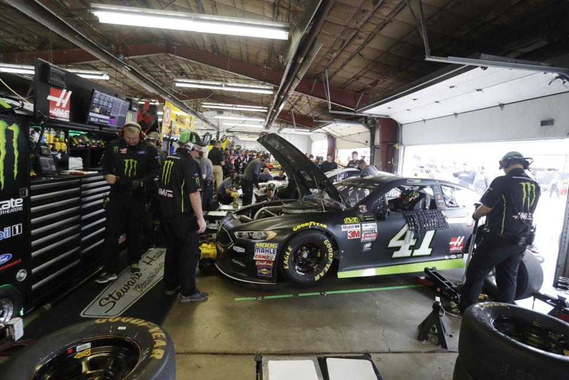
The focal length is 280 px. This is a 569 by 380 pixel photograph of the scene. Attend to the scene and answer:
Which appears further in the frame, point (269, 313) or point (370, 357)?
point (269, 313)

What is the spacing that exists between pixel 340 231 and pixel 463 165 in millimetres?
6486

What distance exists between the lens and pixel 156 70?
1104 cm

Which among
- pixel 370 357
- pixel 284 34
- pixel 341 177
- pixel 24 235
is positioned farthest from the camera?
pixel 341 177

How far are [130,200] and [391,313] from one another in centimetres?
325

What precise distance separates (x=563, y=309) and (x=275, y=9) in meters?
5.81

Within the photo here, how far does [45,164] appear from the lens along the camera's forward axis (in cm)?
303

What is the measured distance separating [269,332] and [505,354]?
1.77 m

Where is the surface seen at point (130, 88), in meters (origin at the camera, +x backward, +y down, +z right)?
(-13.26, -4.80, -7.26)

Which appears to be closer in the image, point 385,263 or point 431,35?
point 385,263

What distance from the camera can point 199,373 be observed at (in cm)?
207

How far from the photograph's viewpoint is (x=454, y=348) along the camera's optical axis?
8.21 feet

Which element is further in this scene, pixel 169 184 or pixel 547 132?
pixel 547 132

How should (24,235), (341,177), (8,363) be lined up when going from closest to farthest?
(8,363) → (24,235) → (341,177)

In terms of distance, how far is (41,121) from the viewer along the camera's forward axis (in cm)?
288

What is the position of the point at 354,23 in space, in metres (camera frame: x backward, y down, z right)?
(-5.20, -3.08, 1.29)

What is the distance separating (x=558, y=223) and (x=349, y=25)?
5.52 m

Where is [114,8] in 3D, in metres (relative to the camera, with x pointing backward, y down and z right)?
(-4.09, -2.64, -2.47)

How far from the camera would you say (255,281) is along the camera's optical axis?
3238 millimetres

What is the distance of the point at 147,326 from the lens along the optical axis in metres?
1.40

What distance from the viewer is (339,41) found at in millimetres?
6090

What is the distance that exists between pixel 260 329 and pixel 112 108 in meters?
3.74

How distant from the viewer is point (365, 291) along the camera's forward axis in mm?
3490
